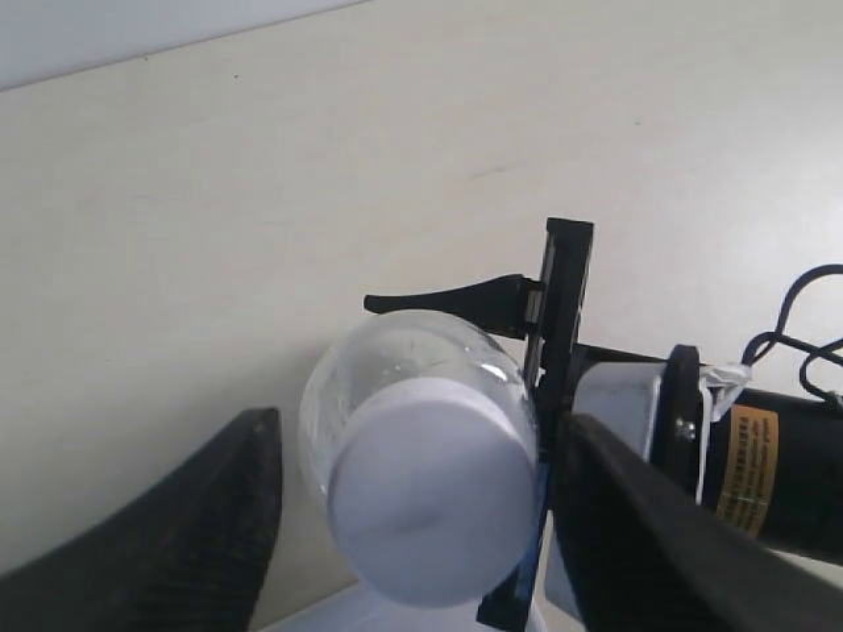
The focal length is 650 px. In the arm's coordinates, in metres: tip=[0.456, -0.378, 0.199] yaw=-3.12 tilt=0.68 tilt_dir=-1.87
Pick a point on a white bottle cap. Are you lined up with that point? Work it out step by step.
White bottle cap: at (428, 494)
Where the gripper would land if lowered vertically: (427, 459)
Offset right in the picture ≈ -0.001 m
Offset up in the picture ≈ -0.006 m
Picture right, in the arm's axes = (cos(yaw), sin(yaw)) = (cos(-3.12), sin(-3.12)) = (-1.000, -0.022)
Picture up, in the arm's axes = (-sin(yaw), cos(yaw)) = (0.022, -1.000)
Move = offset right · picture right + offset up · picture up = -0.001 · (-1.000, -0.022) + (-0.006) · (0.022, -1.000) = (0.001, 0.006) m
New position = tip + move = (0.456, -0.378) + (0.001, 0.006) = (0.457, -0.372) m
Distance to move = √(0.001² + 0.006²) = 0.006 m
Lined up (within 0.02 m)? 0.006 < 0.02, so yes
